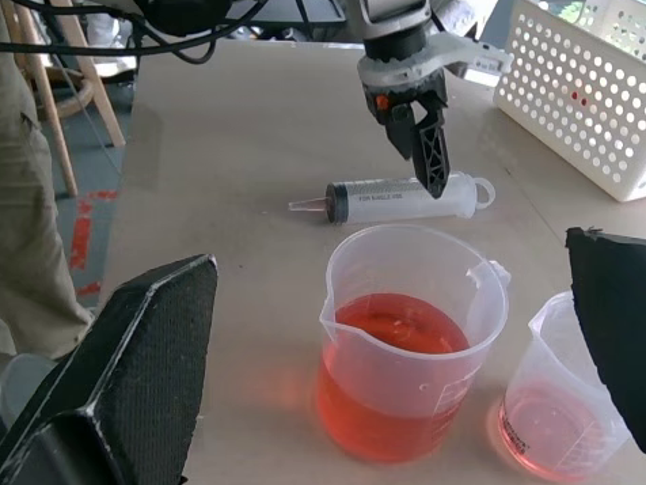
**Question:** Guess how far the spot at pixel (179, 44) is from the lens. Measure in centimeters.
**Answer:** 39 cm.

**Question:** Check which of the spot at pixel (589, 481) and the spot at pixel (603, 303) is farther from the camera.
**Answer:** The spot at pixel (589, 481).

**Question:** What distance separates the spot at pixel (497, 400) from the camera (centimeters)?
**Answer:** 32 cm.

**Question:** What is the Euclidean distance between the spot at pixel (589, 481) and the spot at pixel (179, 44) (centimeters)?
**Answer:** 39 cm.

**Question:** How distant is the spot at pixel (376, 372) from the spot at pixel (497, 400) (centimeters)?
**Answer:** 12 cm.

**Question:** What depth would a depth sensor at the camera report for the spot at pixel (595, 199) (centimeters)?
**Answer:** 52 cm.

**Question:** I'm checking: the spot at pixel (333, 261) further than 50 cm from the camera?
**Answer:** No.

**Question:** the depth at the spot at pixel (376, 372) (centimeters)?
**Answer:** 24 cm.

